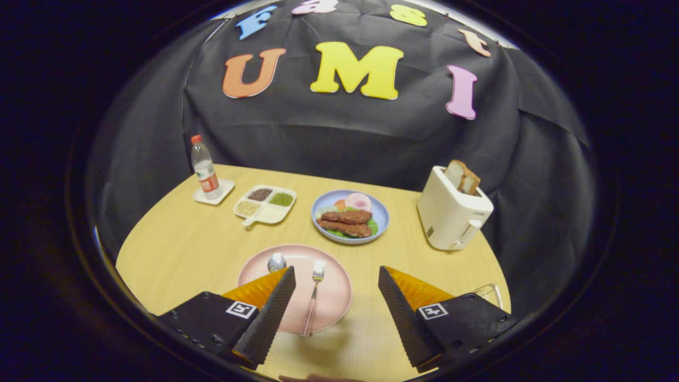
<question>Measure the straight-line distance from the toaster at [452, 216] to the spoon at [276, 262]. (in metres) Tell me briefly.</question>
<answer>That's roughly 0.38 meters.</answer>
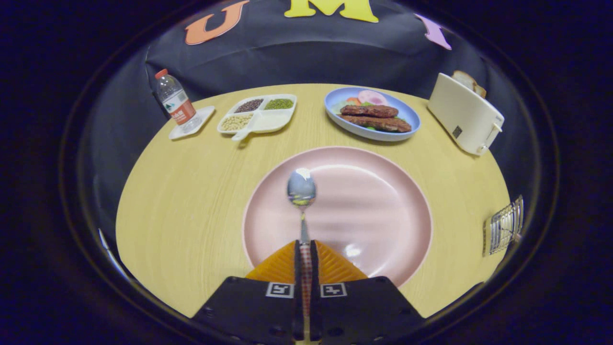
<question>Measure the straight-line distance from the spoon at [301, 191] to the pink plate at [383, 211]. (in metres) Tell me briefly.</question>
<answer>That's roughly 0.10 meters.</answer>
